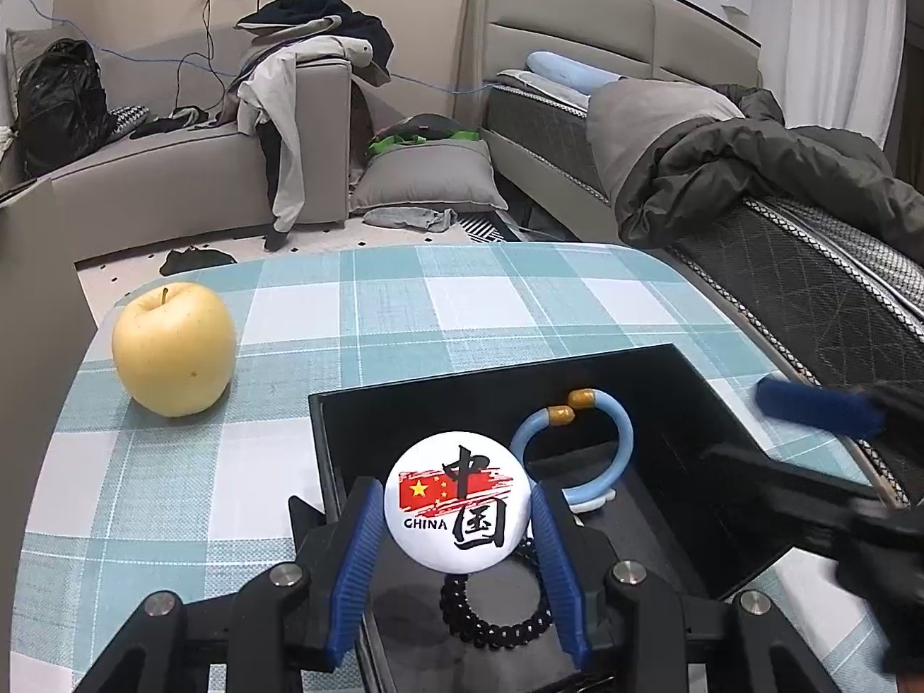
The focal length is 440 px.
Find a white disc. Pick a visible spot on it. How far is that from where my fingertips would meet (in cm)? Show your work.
Where the fingertips would meet: at (453, 499), depth: about 13.1 cm
White disc: at (456, 495), depth: about 12.1 cm
Forward = object depth - fingertip depth = 12.1 - 13.1 = -1.0 cm
Right of the fingertips: about 0.1 cm
Down from the fingertips: about -0.4 cm
Total distance = sqrt(forward^2 + right^2 + down^2) = sqrt((-1.0)^2 + 0.1^2 + (-0.4)^2) = 1.1 cm
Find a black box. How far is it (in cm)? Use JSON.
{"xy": [425, 680], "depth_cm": 14.2}
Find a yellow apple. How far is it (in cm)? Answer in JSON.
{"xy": [173, 339], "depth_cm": 18.4}
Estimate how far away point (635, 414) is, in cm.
22.4
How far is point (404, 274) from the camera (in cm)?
36.2
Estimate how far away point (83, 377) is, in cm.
23.3
